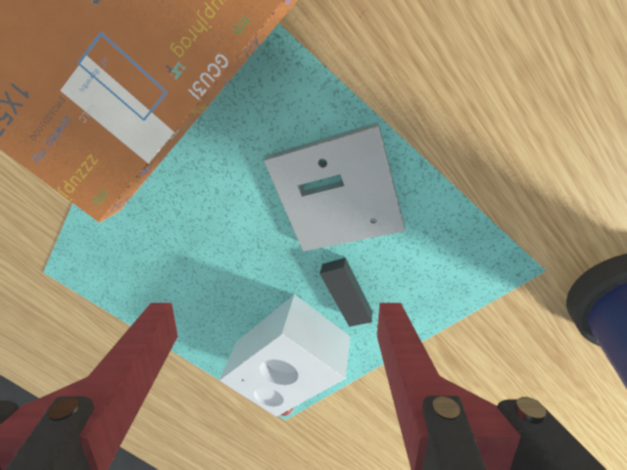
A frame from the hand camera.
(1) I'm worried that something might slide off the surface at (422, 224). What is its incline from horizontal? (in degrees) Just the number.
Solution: 0
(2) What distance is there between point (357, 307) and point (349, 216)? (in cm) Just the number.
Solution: 9
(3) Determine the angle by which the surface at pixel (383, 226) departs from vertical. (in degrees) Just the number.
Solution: 90
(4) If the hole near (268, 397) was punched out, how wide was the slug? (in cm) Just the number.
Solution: 3
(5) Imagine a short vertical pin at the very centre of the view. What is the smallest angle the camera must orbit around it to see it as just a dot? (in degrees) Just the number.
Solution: 34
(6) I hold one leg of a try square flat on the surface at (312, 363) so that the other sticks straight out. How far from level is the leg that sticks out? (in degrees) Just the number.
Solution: 89
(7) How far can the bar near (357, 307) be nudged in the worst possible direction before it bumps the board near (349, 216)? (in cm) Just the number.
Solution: 2
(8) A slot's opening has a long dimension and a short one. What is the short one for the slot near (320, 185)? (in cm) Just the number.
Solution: 1
